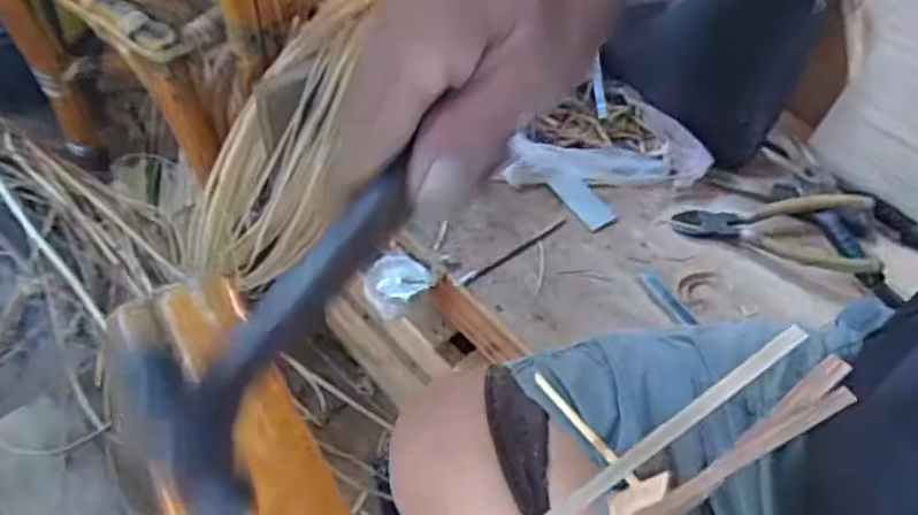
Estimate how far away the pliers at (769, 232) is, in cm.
61.9
